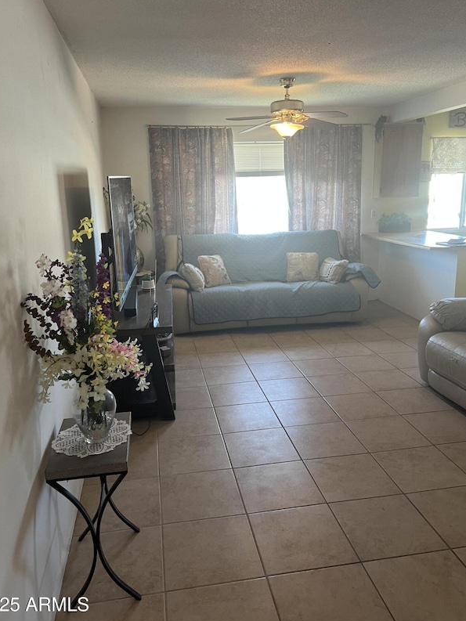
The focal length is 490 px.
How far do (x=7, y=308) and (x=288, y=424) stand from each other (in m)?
2.09

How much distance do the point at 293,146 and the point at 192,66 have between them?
2.48 meters

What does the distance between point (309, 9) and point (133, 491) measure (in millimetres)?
2523

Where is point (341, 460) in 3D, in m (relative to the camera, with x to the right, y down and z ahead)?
(0.60, 0.82, 2.70)

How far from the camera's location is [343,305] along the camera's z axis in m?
5.08

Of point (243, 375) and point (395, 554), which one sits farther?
point (243, 375)

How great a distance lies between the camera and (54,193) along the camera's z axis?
2.26 meters

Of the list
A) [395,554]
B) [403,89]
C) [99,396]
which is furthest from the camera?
[403,89]

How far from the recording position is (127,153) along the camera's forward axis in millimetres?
5426

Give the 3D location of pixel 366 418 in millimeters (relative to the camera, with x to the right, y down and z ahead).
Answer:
(854, 693, 3159)

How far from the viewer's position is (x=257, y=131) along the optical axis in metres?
5.66

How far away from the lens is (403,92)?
4773mm

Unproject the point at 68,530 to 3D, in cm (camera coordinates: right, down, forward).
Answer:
(-72, 96, 215)

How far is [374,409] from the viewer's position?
327 cm

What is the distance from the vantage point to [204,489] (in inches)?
97.5

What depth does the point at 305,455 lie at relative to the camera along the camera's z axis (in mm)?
2758

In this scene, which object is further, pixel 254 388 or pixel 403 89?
pixel 403 89

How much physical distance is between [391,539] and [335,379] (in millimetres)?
1738

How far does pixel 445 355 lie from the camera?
127 inches

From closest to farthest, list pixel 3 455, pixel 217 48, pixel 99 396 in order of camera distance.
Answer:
1. pixel 3 455
2. pixel 99 396
3. pixel 217 48

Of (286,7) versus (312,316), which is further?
(312,316)

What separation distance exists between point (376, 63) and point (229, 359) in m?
2.57

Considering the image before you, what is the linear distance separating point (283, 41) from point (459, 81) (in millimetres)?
2237
